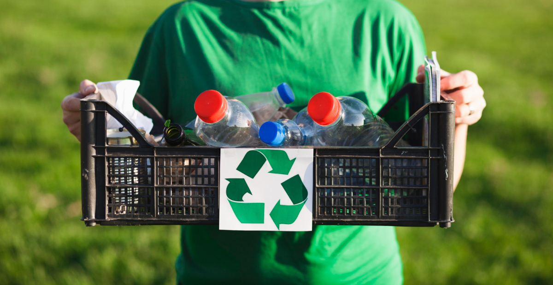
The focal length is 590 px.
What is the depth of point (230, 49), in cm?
98.1
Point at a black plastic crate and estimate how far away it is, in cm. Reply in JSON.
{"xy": [335, 175], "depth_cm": 76.5}
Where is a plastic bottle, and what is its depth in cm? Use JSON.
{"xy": [346, 121], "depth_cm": 84.5}
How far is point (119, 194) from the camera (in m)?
0.77
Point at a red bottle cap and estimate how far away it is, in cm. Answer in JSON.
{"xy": [210, 106], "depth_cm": 75.2}
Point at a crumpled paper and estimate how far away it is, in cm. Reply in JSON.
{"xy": [124, 103], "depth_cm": 82.1}
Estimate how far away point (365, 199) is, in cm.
76.6
